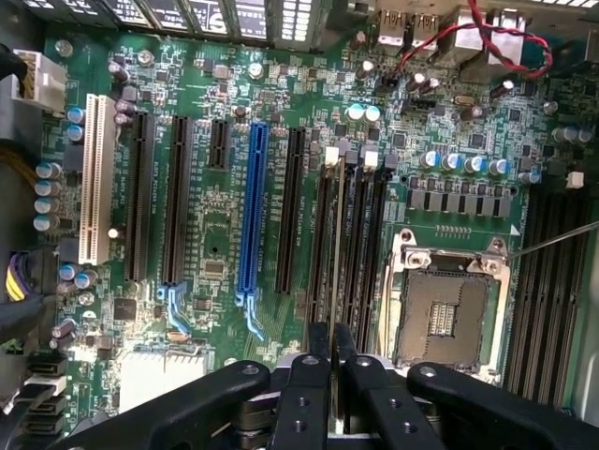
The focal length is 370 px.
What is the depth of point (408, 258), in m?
0.208
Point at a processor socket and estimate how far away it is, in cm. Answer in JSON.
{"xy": [450, 301], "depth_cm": 21.6}
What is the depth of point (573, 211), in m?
0.215
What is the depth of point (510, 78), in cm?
20.9
